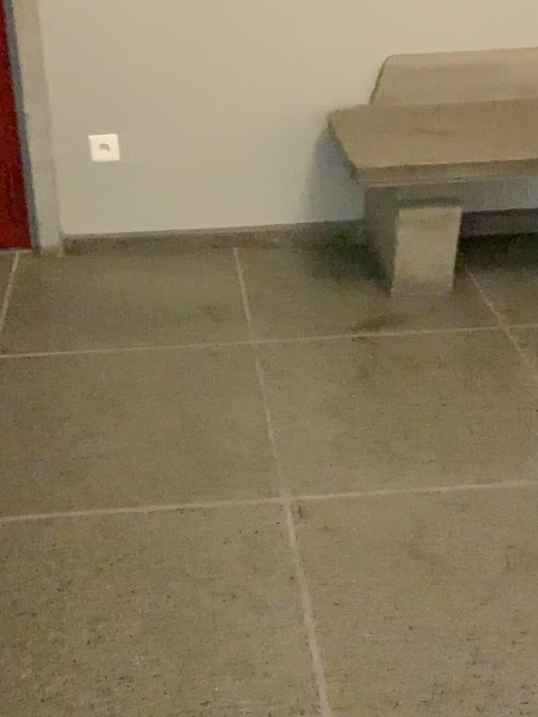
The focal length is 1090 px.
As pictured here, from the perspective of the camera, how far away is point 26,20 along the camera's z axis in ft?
9.99

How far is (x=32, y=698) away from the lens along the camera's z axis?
187cm

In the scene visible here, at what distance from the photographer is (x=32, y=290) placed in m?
3.20

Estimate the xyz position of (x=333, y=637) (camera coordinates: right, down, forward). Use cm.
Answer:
(11, 49, 200)

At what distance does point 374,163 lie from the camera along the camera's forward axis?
290 centimetres

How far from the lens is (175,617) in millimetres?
2038

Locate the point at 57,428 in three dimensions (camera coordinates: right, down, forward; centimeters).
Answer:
(-50, 16, 258)

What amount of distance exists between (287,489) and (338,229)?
1.33m

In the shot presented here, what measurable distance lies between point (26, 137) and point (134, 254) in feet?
1.60

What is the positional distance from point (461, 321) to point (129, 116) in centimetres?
116

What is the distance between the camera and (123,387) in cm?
274

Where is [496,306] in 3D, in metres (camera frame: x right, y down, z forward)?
(0.65, -0.15, 3.10)

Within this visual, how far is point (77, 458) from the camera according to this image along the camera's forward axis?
247 cm

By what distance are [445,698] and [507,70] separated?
2016mm

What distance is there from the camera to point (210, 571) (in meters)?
2.15

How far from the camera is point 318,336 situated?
9.70ft
